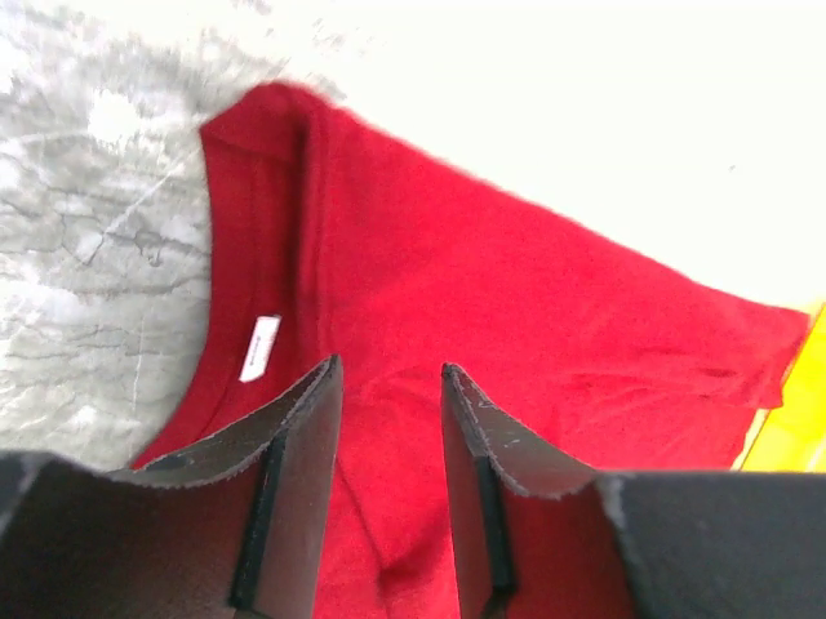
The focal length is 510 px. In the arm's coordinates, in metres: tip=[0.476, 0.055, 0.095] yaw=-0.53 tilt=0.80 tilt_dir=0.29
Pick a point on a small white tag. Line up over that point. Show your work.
Small white tag: at (265, 332)
Going straight down, the gripper lands at: (293, 306)
Offset right in the picture ≈ -0.012 m
Offset up in the picture ≈ -0.009 m
Picture right, in the arm's axes = (cos(yaw), sin(yaw)) = (cos(-0.53), sin(-0.53)) = (0.863, -0.506)
Picture up, in the arm's axes = (-sin(yaw), cos(yaw)) = (0.506, 0.863)
Move = offset right · picture right + offset up · picture up = -0.012 · (0.863, -0.506) + (-0.009) · (0.506, 0.863) = (-0.015, -0.002) m
Target = tip + move = (0.476, 0.055) + (-0.015, -0.002) = (0.461, 0.053) m
Length of the move = √((-0.015)² + (-0.002)²) = 0.015 m
Lined up to begin with (within 0.02 m)? 0.015 < 0.02, so yes
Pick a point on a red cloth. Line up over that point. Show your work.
Red cloth: at (400, 265)
Going straight down, the gripper lands at: (293, 306)
Offset right in the picture ≈ 0.053 m
Offset up in the picture ≈ 0.011 m
Picture right, in the arm's axes = (cos(yaw), sin(yaw)) = (cos(-0.53), sin(-0.53)) = (0.863, -0.506)
Picture up, in the arm's axes = (-sin(yaw), cos(yaw)) = (0.506, 0.863)
Move = offset right · picture right + offset up · picture up = 0.053 · (0.863, -0.506) + 0.011 · (0.506, 0.863) = (0.051, -0.017) m
Target = tip + move = (0.476, 0.055) + (0.051, -0.017) = (0.527, 0.038) m
Length of the move = √(0.051² + (-0.017)²) = 0.054 m
Lined up to begin with (within 0.02 m)? 0.054 ≥ 0.02, so no
